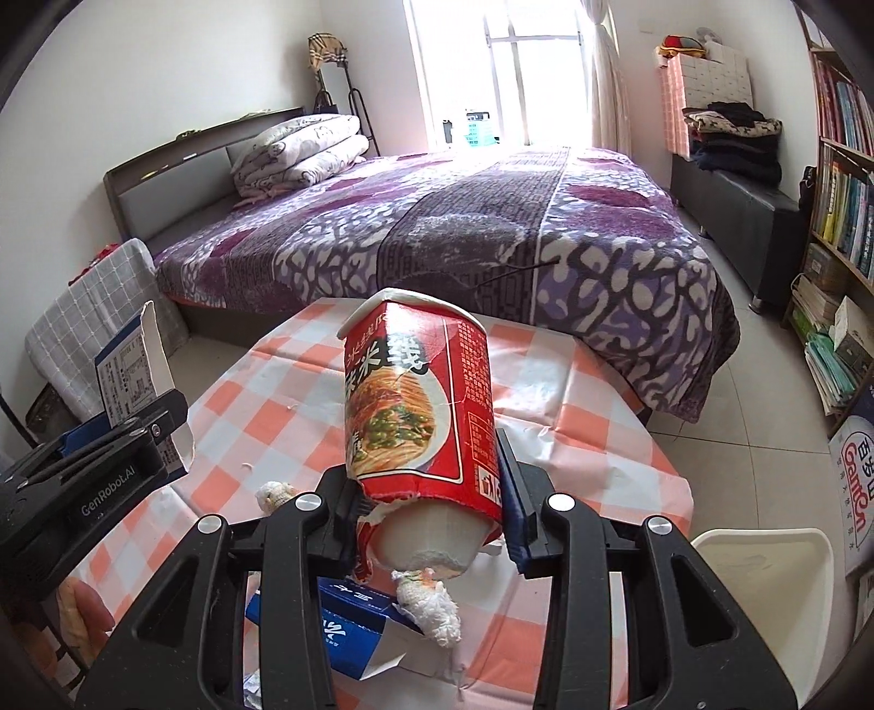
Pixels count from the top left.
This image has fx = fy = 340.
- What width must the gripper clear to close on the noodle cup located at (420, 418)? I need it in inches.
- Close to 2 inches.
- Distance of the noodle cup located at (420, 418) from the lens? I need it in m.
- 0.09 metres or so.
